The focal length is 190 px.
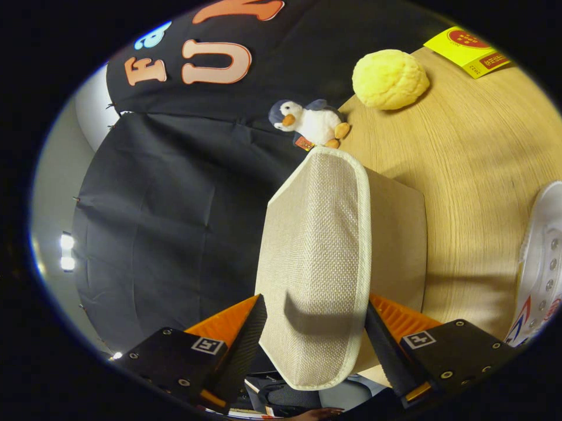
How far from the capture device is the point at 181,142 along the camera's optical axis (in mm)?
857

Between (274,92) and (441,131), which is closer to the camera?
(441,131)

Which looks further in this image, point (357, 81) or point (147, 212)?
point (147, 212)

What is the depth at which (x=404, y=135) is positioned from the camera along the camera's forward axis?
0.272 m

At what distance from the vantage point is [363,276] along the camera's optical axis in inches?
4.54

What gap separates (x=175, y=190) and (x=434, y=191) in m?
0.956

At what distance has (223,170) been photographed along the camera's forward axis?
910mm

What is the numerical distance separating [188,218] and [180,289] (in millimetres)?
387

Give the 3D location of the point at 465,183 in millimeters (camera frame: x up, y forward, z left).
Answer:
(44, 156, -229)

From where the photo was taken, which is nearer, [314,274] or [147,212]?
[314,274]

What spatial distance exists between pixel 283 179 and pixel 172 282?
0.811 meters

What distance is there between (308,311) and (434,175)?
0.264 m

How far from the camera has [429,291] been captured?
17.0cm

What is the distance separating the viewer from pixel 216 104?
76.4 cm

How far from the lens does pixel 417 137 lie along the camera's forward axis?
0.241m

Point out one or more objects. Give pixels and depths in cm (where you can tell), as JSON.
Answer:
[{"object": "yellow card", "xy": [466, 49]}, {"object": "small penguin plush", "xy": [311, 123], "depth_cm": 45.4}, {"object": "white lace-up shoe", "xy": [551, 257]}, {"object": "storage box lid", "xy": [314, 245], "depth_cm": 13.0}, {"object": "wooden table", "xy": [472, 158]}, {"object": "round yellow plush", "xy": [390, 79]}]

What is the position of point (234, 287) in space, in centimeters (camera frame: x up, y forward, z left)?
(-40.9, 82.2, 23.1)

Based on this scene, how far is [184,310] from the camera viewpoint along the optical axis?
0.724 metres
